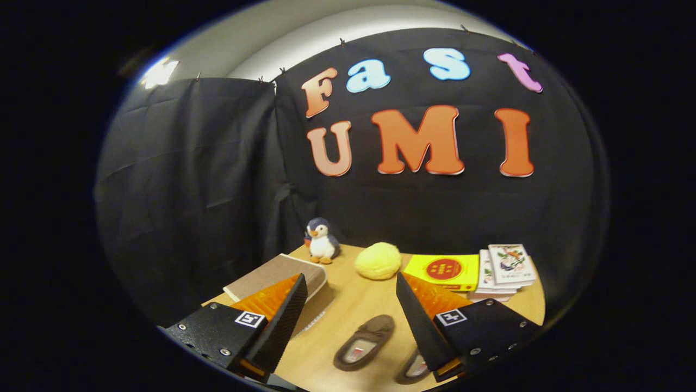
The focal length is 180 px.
farther one between the small penguin toy located at (322, 241) and the surface at (301, 105)	The surface at (301, 105).
the wooden table located at (348, 301) ↔ the yellow book located at (443, 270) distance	0.334m.
closest between the wooden table located at (348, 301) and the round yellow plush located at (378, 260)	The wooden table.
range the round yellow plush located at (378, 260) to the small penguin toy located at (322, 241)	0.286m.
the yellow book located at (443, 270) observed depth	0.503m.
